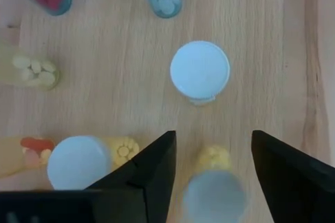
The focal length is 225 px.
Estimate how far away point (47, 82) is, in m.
0.154
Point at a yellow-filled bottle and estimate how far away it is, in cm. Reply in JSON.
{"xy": [213, 188], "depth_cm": 9.2}
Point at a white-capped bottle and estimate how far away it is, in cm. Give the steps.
Position in the image: (199, 69)
Edge pixels: (177, 50), (222, 90)
Size in the image = √((222 − 177)² + (90 − 50)²) = 60 px
Actual size ≈ 2.6 cm
Distance = focal length × actual size / size in the image = 225 × 2.6 / 60 = 9.8 cm
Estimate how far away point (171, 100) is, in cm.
15.8
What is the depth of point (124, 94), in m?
0.159
